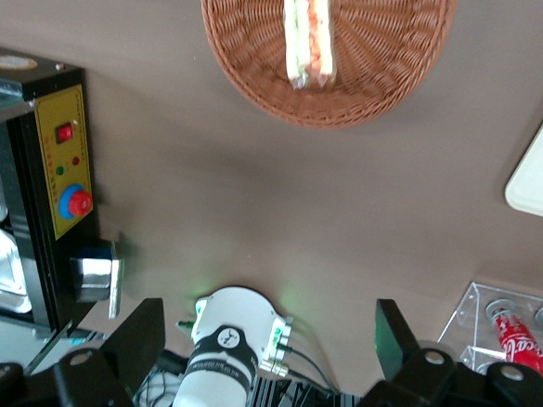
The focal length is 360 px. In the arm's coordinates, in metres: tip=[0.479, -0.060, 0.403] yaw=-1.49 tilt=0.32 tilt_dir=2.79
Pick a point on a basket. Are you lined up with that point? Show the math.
Basket: at (393, 7)
Spot straight below the gripper: (326, 109)
Offset right in the picture ≈ 0.077 m
Offset up in the picture ≈ 0.123 m
Picture right, in the arm's axes = (cos(yaw), sin(yaw)) = (cos(-1.49), sin(-1.49)) = (0.081, -0.997)
Picture up, in the arm's axes = (-sin(yaw), cos(yaw)) = (0.997, 0.081)
Move = offset right × picture right + offset up × picture up = 0.077 × (0.081, -0.997) + 0.123 × (0.997, 0.081) = (0.129, -0.067) m
Target = tip + move = (0.479, -0.060) + (0.129, -0.067) = (0.608, -0.127) m
Length of the move = √(0.129² + (-0.067)²) = 0.145 m
Lined up (within 0.02 m)? 0.145 ≥ 0.02, so no
